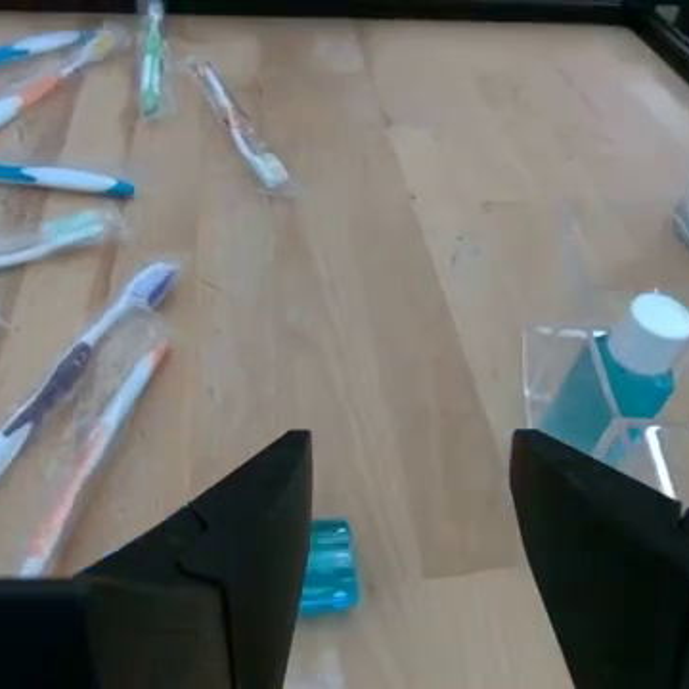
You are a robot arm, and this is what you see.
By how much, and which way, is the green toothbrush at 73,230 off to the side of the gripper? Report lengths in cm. Just about 17.1 centimeters left.
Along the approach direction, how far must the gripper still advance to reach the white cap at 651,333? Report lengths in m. 0.104 meters ahead.
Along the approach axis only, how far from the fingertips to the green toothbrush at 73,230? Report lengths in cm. Approx. 25.9 centimeters.
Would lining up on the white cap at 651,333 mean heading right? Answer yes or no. yes
